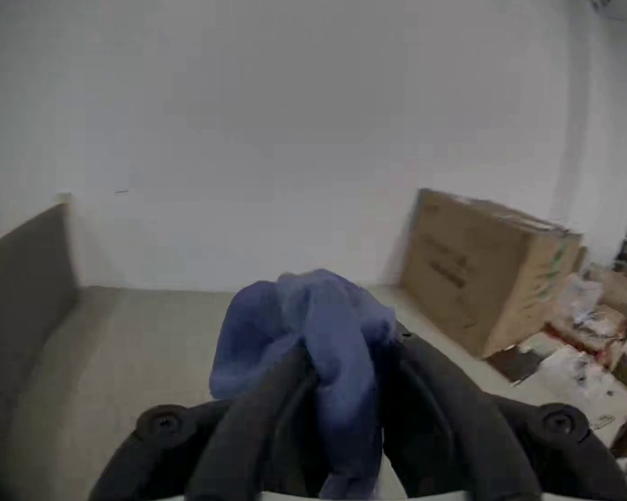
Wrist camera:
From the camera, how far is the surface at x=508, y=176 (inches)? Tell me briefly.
The distance from the camera to the surface at x=508, y=176 is 47 in.
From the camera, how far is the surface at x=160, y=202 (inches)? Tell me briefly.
The distance from the camera to the surface at x=160, y=202 is 34 in.
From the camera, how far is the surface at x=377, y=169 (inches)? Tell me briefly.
The distance from the camera to the surface at x=377, y=169 is 39 in.
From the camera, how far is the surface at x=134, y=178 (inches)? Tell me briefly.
The distance from the camera to the surface at x=134, y=178 is 31 in.
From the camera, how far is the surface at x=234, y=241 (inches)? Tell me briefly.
The distance from the camera to the surface at x=234, y=241 is 39 in.
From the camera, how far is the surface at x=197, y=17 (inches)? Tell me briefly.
The distance from the camera to the surface at x=197, y=17 is 24 in.
